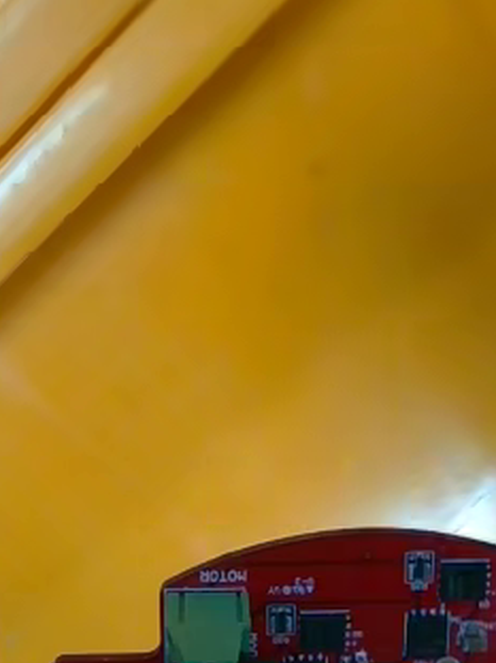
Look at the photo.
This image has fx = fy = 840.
Q: Need depth of pixel (x=288, y=33) from the camera. Report lengths in metres. Answer in JSON.
A: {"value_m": 0.198}
Q: How far does the camera sit from pixel (x=299, y=241)? Report lengths in metres. Answer in JSON.
A: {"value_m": 0.220}
Q: What's the camera depth reading for pixel (x=480, y=399)? Report lengths in metres. Answer in JSON.
A: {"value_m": 0.241}
